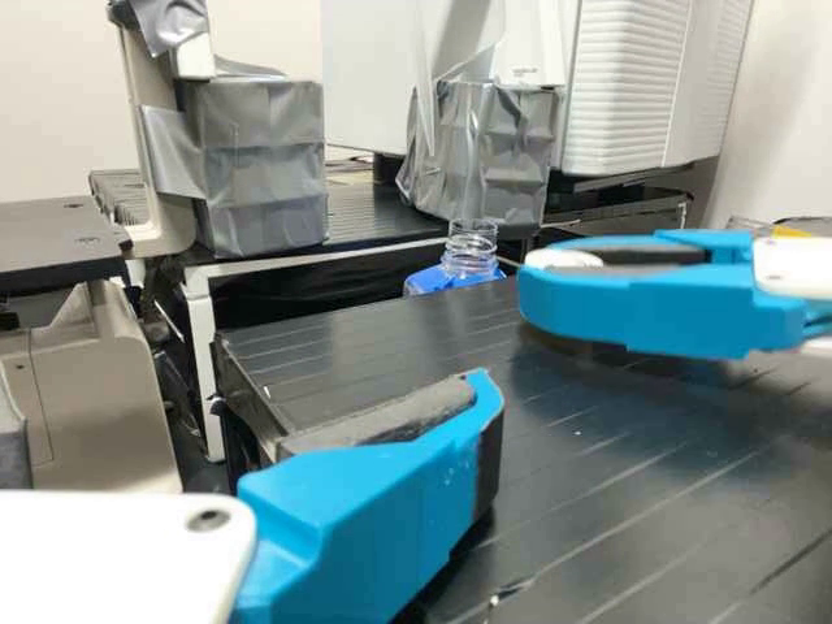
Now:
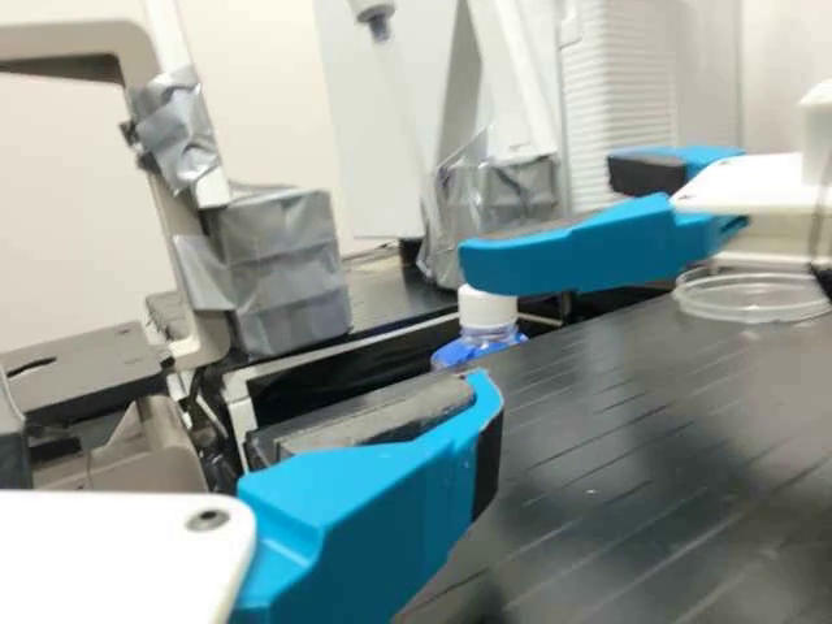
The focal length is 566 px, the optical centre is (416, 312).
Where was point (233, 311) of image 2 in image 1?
[202, 201]
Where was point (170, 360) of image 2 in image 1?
[129, 244]
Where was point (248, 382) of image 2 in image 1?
[210, 280]
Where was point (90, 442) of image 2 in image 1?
[29, 320]
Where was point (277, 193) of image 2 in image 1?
[265, 76]
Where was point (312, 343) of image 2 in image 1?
[284, 249]
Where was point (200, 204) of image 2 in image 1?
[180, 73]
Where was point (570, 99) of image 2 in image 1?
[585, 30]
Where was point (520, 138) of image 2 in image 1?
[526, 63]
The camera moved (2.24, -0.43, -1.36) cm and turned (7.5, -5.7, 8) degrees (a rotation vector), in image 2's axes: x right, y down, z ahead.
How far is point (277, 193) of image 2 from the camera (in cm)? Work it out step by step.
In image 1: (265, 76)
Lens distortion: small
With the camera's turn undone = (265, 76) rotated by (-7.5, 5.7, -8) degrees = (305, 181)
Shift in x = 305 - 277 = 28 px
Pixels from centre = 305 - 416 = -111 px
Depth = (focal length * move right - pixels from centre * move ahead) / shift = (566 * 2.24 - (-111) * (-1.36)) / 28 = (1267.84 - 150.96) / 28 = 1116.88 / 28 = 39.9 cm
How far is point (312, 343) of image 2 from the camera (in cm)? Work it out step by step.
In image 1: (284, 249)
Lens distortion: small
With the camera's turn undone = (284, 249) rotated by (-7.5, 5.7, -8) degrees = (340, 338)
Shift in x = 340 - 312 = 28 px
Pixels from centre = 340 - 416 = -76 px
Depth = (focal length * move right - pixels from centre * move ahead) / shift = (566 * 2.24 - (-76) * (-1.36)) / 28 = (1267.84 - 103.36) / 28 = 1164.48 / 28 = 41.6 cm
